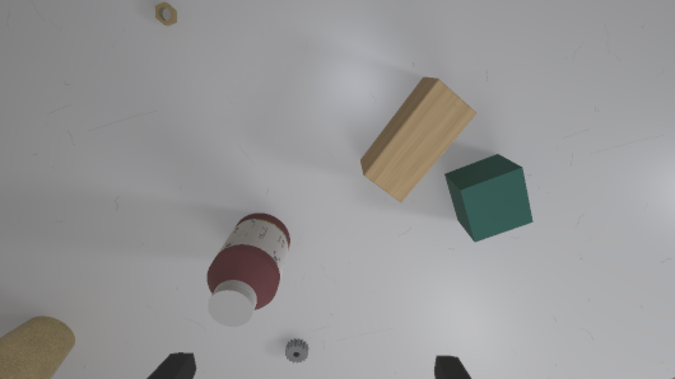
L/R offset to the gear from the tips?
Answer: left 4.4 centimeters
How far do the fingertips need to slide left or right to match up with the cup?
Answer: left 28.2 centimeters
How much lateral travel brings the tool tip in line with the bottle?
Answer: left 6.1 centimeters
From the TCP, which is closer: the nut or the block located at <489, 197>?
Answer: the block
